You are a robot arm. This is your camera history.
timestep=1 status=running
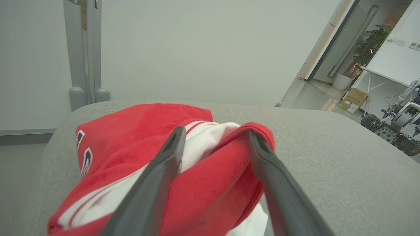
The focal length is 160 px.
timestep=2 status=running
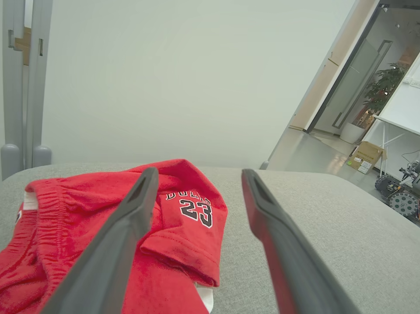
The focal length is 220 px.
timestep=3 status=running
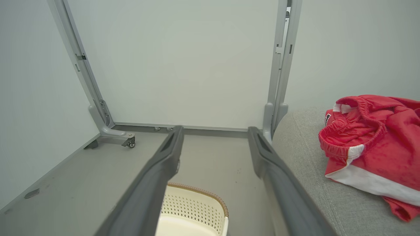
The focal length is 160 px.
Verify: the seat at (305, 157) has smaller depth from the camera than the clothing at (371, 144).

no

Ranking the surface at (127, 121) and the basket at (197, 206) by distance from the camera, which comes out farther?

the surface at (127, 121)

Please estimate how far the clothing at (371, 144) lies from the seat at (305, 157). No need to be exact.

roughly 13 cm

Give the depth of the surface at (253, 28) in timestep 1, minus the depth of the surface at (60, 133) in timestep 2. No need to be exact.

9 cm

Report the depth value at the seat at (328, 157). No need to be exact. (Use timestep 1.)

roughly 34 cm

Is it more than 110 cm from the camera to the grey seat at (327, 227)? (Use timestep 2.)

no

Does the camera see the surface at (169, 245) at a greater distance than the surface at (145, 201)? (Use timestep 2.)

yes

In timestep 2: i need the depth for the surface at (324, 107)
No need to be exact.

roughly 361 cm

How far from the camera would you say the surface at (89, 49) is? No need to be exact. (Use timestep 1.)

roughly 45 cm

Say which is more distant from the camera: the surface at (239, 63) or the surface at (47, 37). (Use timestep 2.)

the surface at (239, 63)

